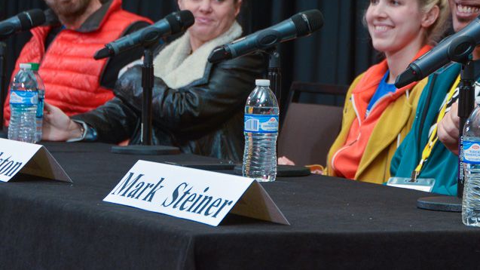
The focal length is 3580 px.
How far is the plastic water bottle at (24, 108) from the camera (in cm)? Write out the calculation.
Opposite edges: (23, 63), (22, 141)
Physical span across the view ≈ 17.3 cm
Apparent span = √((23 − 22)² + (141 − 63)²) = 78 px
Depth = focal length × physical span / apparent span = 3580 × 17.3 / 78 = 794.0 cm
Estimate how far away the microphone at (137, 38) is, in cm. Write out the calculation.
Opposite edges: (96, 59), (192, 13)
Physical span across the view ≈ 23.0 cm
Apparent span = √((192 − 96)² + (59 − 13)²) = 106 px
Depth = focal length × physical span / apparent span = 3580 × 23.0 / 106 = 776.8 cm
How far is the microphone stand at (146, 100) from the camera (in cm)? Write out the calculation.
Opposite edges: (145, 49), (169, 154)
Physical span across the view ≈ 23.3 cm
Apparent span = √((169 − 145)² + (154 − 49)²) = 108 px
Depth = focal length × physical span / apparent span = 3580 × 23.3 / 108 = 772.4 cm
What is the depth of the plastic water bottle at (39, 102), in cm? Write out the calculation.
Opposite edges: (35, 62), (41, 140)
Physical span across the view ≈ 17.2 cm
Apparent span = √((41 − 35)² + (140 − 62)²) = 78 px
Depth = focal length × physical span / apparent span = 3580 × 17.2 / 78 = 789.4 cm
